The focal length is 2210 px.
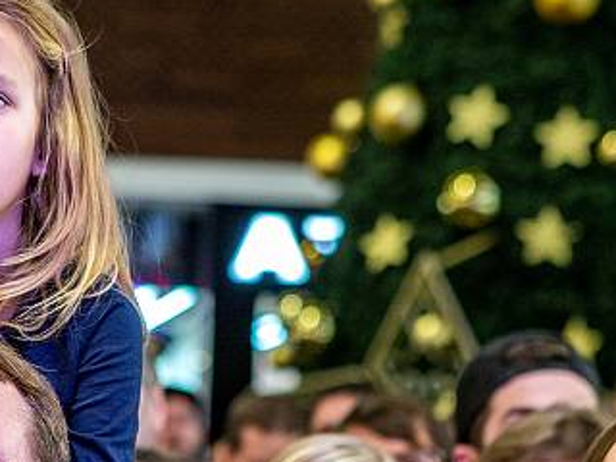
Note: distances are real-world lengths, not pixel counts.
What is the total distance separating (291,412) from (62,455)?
13.5 ft

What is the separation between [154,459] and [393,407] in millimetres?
952

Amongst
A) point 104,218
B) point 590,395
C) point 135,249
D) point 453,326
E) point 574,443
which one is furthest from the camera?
point 135,249

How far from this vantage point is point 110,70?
42.8 feet

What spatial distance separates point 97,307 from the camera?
130 inches

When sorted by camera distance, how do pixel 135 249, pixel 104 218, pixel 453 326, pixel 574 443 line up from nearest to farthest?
1. pixel 104 218
2. pixel 574 443
3. pixel 453 326
4. pixel 135 249

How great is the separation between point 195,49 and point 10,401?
1038 centimetres

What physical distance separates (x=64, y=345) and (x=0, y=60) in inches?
17.9

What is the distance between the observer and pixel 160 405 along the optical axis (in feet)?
18.4

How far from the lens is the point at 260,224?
12963 mm

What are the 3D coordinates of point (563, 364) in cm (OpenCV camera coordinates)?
(64, 34, 564)

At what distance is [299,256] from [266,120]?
889 mm

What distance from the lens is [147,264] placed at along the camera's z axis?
12450 mm

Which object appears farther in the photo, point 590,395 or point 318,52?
point 318,52

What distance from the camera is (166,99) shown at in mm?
13132

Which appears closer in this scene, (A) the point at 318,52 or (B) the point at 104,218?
(B) the point at 104,218

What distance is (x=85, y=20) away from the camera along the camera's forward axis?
1301 cm

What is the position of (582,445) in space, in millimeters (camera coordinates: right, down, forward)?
(557, 437, 4551)

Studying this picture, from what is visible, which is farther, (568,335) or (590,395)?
(568,335)

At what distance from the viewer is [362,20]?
13.2m

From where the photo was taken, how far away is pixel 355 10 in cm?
1320

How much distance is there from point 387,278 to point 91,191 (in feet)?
13.2

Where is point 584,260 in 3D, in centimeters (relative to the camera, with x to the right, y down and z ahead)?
(89, 10, 726)
